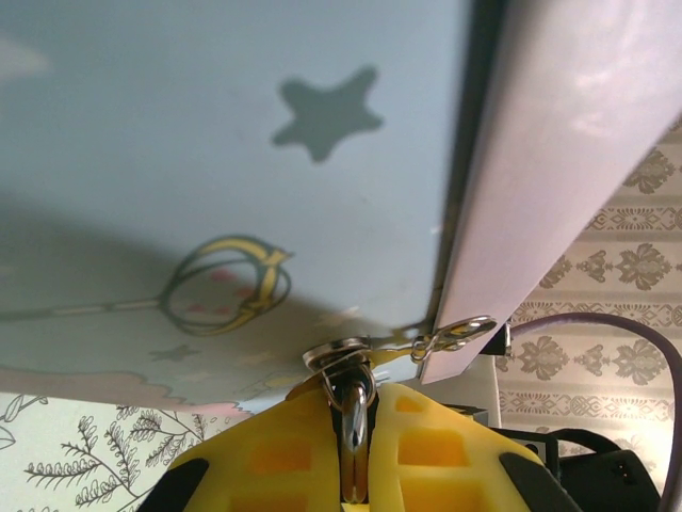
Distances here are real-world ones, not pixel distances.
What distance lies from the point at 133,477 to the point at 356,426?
112mm

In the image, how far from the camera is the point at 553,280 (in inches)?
24.41

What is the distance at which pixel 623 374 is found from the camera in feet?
2.002

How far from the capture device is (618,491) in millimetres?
211

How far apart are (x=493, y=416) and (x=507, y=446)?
0.149 meters

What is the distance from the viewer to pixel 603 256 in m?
0.608

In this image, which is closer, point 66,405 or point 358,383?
point 358,383

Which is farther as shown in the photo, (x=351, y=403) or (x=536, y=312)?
(x=536, y=312)

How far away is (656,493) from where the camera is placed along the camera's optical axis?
207 mm

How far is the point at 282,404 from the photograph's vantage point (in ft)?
0.271

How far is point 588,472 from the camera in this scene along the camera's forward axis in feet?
0.728

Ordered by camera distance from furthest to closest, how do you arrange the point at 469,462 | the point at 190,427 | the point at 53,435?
1. the point at 190,427
2. the point at 53,435
3. the point at 469,462

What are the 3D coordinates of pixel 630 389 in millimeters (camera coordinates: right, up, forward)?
(424, -198, 610)

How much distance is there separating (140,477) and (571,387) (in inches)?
25.42

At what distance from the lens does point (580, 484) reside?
0.716 feet

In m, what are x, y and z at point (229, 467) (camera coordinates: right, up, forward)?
(-0.017, -0.031, 0.062)

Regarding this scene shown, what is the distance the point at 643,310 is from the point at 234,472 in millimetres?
708
